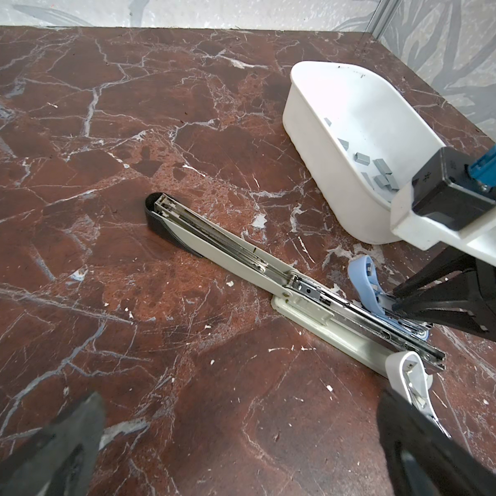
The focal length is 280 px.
Operator: Suppose a light puff of air blows the long grey stapler at (231, 245) slightly toward the camera's left. Do the long grey stapler at (231, 245) and the staples at (380, 170) end up closer together or further apart?
Robot: further apart
Operator: In top-left-origin pixel coordinates, is the y of the staples at (380, 170) minus the y of the small blue stapler at (366, 279) positive or negative?
Robot: negative
Operator: Turn the image a quarter turn counterclockwise. Which of the staples at (380, 170) or the small white stapler at (406, 369) would then be further right?
Robot: the small white stapler
Operator: Between saying the small white stapler at (406, 369) is on the photo's right and saying it is on the photo's left, which is accurate, the first or the second?
Robot: the first
Operator: Towing the staples at (380, 170) and the small blue stapler at (366, 279) away from the lens together, is the staples at (380, 170) the trailing one?
Robot: no
Operator: To centre the staples at (380, 170) in a zoomed-in view, which direction should the image itself be dragged, right or left?
Robot: left
